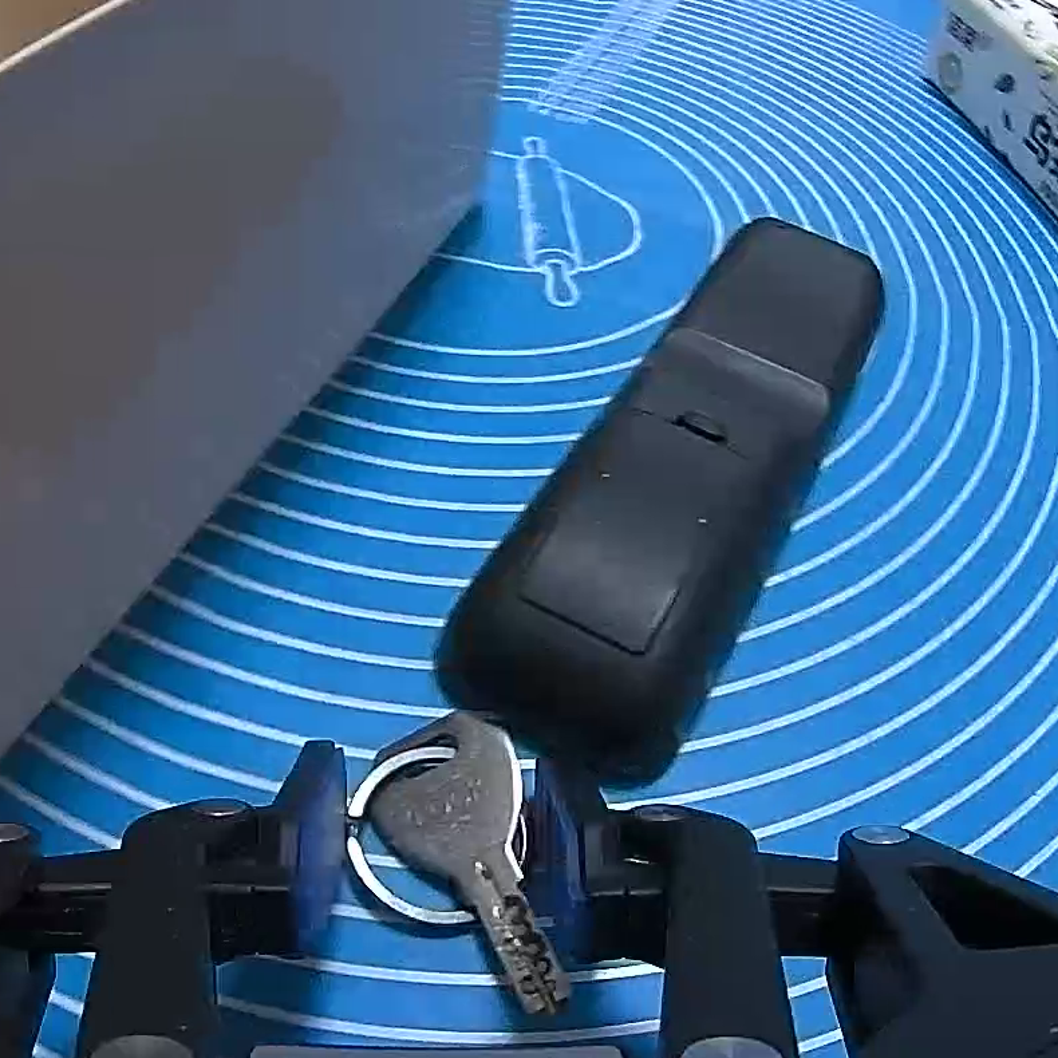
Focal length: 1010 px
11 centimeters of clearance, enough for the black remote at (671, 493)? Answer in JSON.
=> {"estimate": true}
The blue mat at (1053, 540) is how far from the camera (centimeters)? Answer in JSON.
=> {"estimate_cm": 20.6}
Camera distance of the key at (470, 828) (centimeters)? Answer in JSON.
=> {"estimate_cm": 15.7}
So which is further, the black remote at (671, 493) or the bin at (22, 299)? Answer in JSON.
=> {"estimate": "black remote"}
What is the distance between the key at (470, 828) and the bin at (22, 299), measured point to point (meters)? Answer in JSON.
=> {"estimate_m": 0.104}
